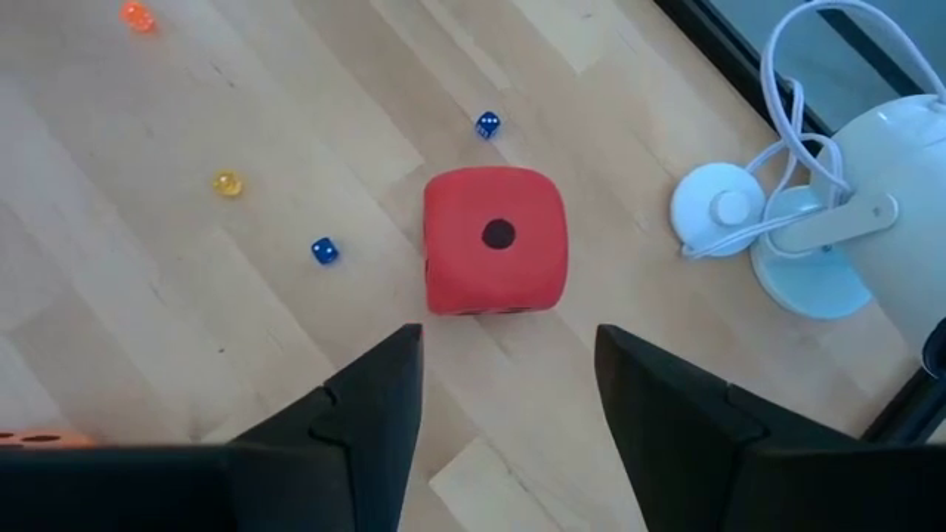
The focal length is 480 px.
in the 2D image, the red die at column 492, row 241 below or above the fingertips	Above.
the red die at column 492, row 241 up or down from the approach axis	Down.
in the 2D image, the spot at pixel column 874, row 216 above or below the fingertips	Above.
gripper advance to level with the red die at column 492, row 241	15.4 centimeters.
